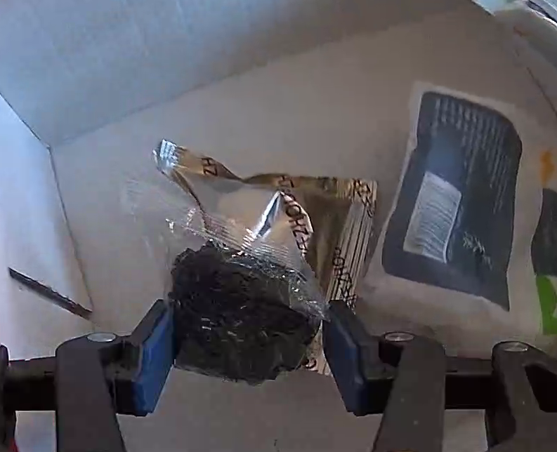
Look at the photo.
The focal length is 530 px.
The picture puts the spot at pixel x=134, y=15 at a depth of 20.9 cm.
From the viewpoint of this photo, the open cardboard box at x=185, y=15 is 22.1 cm away.
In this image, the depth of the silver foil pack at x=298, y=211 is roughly 20.7 cm.
